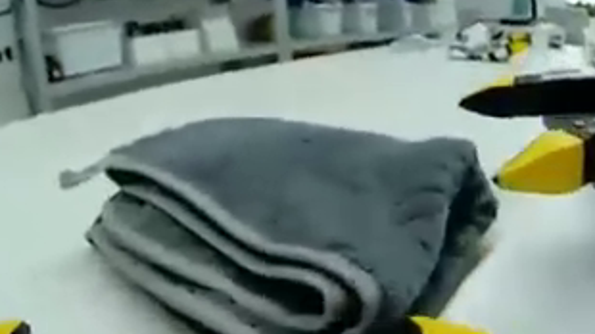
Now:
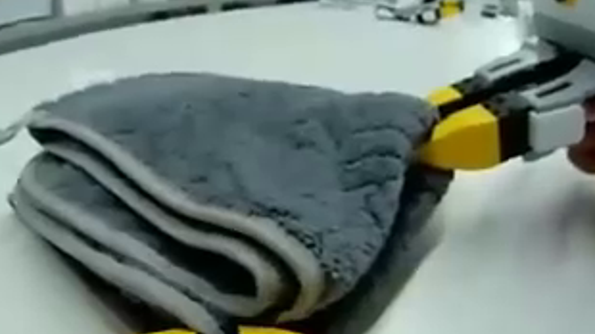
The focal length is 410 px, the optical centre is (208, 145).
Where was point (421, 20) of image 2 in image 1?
[493, 57]
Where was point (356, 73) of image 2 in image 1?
[436, 113]
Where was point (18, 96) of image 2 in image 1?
[93, 141]
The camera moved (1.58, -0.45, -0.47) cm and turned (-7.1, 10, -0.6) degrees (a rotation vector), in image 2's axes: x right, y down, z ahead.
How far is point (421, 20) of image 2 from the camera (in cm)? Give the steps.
Same point in image 1: (493, 57)
Lens distortion: too large to triangulate
Depth by eye ≈ 94.5 cm
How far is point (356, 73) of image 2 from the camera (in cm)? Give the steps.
Same point in image 1: (436, 113)
Lens distortion: too large to triangulate
Depth by eye ≈ 50.0 cm
